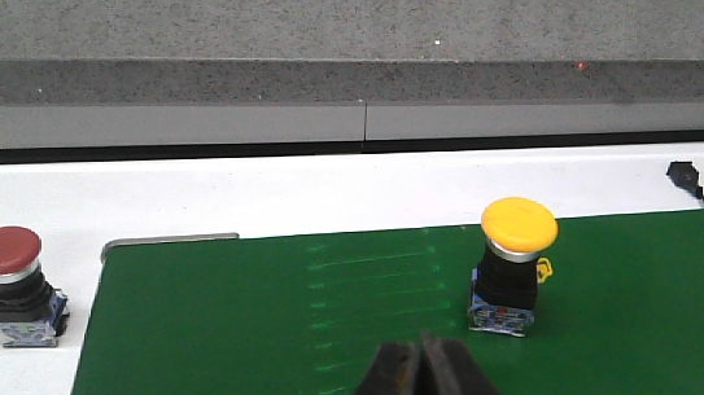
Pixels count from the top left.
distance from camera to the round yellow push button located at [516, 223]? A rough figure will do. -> From the viewpoint of this photo, the round yellow push button located at [516, 223] is 323 mm away.
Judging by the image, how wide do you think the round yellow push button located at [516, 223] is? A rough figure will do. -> The round yellow push button located at [516, 223] is roughly 37 mm across.
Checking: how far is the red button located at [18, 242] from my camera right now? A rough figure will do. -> As far as I can tell, the red button located at [18, 242] is 374 mm from the camera.
